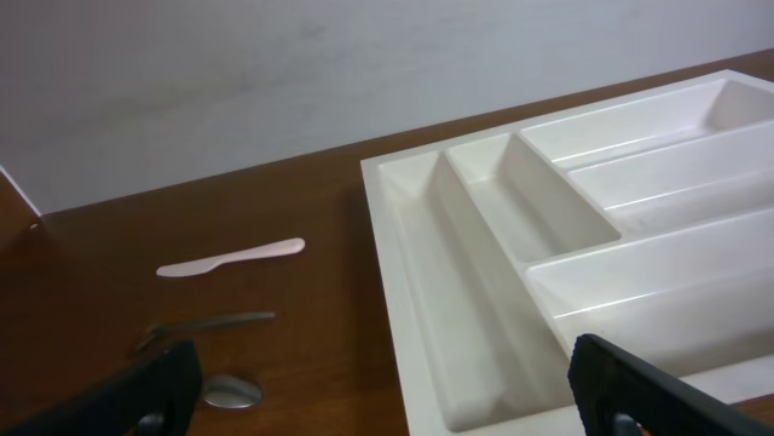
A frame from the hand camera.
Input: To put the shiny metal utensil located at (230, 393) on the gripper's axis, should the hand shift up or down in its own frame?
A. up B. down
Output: B
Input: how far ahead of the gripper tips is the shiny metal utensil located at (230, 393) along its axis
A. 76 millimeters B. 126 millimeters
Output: B
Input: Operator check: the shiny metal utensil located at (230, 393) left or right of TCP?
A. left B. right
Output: A
